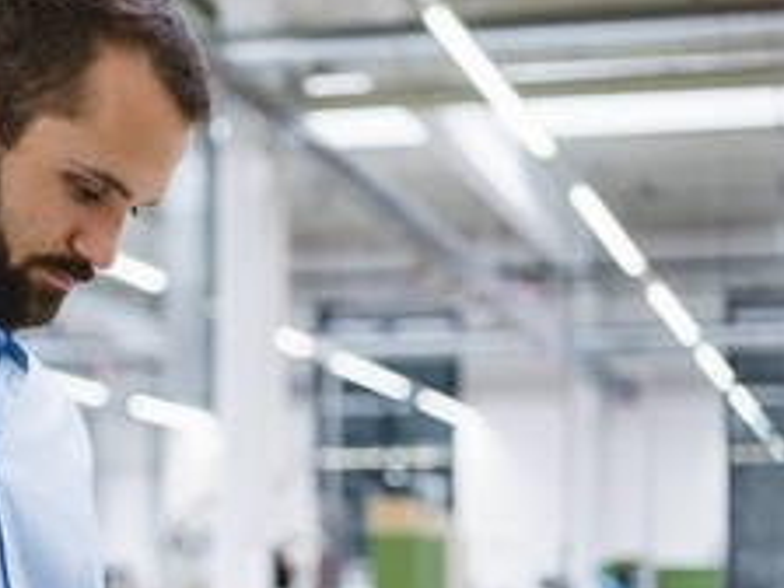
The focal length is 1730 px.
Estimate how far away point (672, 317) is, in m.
8.727
